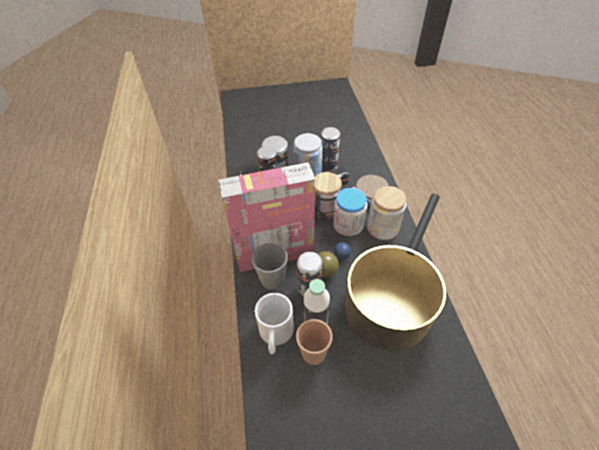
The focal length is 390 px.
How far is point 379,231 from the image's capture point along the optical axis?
1006 mm

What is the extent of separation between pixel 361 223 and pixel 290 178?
0.299 meters

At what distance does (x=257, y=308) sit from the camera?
82.3 cm

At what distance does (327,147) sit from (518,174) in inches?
71.39

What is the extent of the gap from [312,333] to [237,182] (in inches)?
13.88

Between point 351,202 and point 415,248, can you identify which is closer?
point 415,248

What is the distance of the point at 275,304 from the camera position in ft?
2.839

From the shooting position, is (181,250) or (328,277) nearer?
(328,277)

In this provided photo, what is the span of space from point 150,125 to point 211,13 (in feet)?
1.507

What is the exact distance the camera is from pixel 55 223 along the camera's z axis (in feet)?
7.298

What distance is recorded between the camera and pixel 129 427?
894 mm

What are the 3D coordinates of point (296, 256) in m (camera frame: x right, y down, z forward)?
(-0.008, 0.080, 0.988)

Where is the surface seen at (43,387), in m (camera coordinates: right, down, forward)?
(-1.082, 0.687, 1.647)

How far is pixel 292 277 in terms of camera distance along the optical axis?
37.93 inches

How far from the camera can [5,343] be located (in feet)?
5.819

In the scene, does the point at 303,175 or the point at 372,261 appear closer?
the point at 303,175

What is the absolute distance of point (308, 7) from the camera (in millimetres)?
1323
